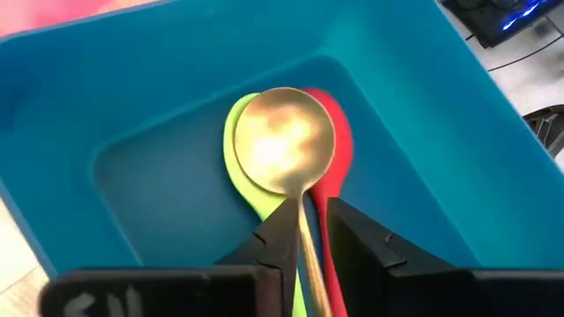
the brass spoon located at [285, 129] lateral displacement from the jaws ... Left by 1.0 cm.
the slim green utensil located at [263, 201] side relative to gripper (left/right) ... Left.
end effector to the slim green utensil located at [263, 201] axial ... 1.9 cm.
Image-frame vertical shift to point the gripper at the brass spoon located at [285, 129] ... Up.
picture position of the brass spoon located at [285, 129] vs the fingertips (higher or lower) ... Higher.
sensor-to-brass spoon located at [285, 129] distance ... 13.1 cm.
